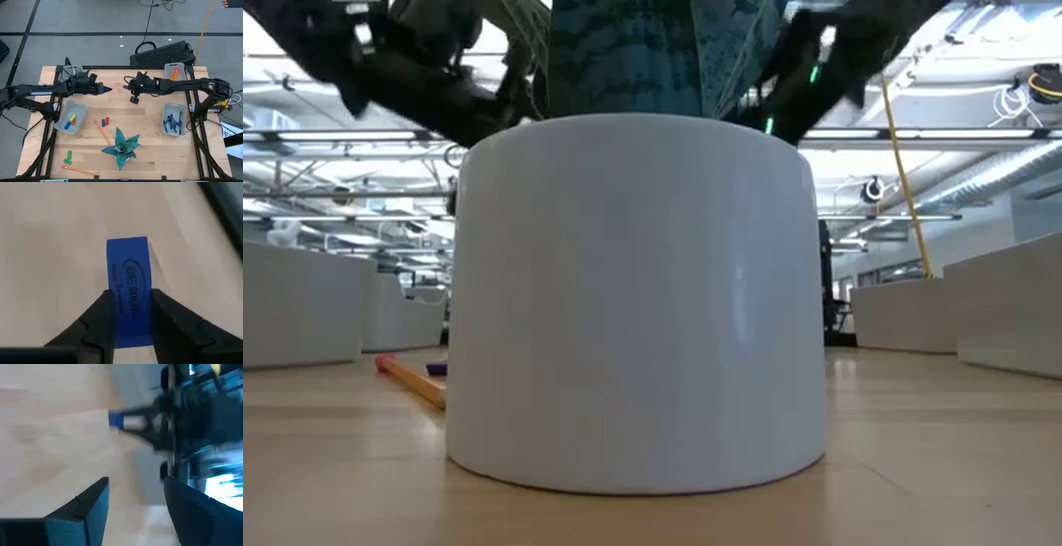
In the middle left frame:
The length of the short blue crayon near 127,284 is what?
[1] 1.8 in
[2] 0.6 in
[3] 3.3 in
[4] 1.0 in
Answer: [1]
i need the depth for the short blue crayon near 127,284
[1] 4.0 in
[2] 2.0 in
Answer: [1]
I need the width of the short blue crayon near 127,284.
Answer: 0.6 in
